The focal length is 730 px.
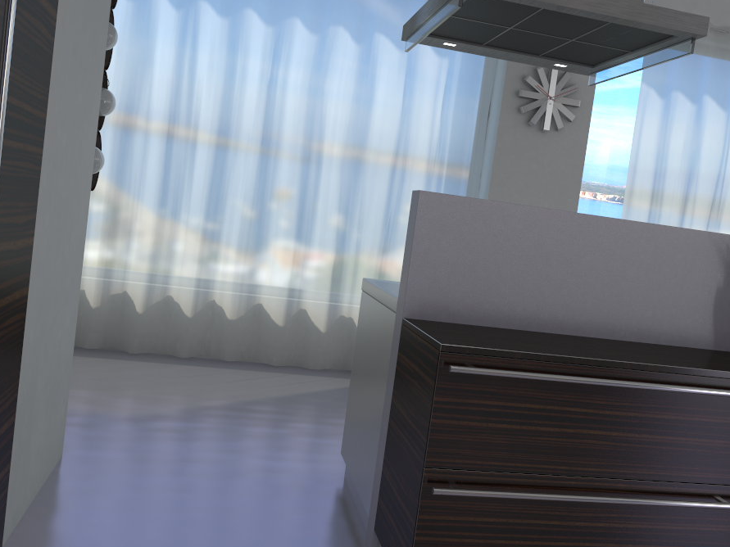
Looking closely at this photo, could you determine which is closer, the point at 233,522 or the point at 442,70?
the point at 233,522

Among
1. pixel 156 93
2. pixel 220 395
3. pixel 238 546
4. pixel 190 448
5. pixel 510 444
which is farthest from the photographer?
pixel 156 93

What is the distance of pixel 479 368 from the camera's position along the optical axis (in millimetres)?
2045

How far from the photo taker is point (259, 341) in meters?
5.43

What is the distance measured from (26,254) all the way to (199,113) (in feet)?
11.2

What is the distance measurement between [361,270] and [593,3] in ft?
10.4

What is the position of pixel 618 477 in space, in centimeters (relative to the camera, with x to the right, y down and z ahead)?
(78, 62, 221)

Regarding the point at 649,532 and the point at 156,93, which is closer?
the point at 649,532

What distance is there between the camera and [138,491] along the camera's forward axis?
289cm

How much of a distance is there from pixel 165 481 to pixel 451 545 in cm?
139

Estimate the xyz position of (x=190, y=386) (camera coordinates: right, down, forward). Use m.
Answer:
(-1.09, 0.70, 4.57)

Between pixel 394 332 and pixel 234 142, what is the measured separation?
307cm

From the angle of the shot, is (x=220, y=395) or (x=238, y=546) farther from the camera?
(x=220, y=395)

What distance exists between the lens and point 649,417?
2208 millimetres

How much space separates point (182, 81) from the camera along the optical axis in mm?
5129

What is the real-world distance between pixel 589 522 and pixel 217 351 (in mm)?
3616

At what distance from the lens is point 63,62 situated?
2360mm

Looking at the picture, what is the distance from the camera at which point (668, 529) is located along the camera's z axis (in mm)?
2260

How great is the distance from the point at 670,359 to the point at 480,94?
354cm

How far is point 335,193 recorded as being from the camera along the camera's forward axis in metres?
5.36

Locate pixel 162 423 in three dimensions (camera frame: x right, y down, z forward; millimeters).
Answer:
(-1037, 771, 3764)

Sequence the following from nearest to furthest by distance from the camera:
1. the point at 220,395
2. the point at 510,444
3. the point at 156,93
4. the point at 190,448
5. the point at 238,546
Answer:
the point at 510,444 < the point at 238,546 < the point at 190,448 < the point at 220,395 < the point at 156,93

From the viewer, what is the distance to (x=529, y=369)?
212 cm
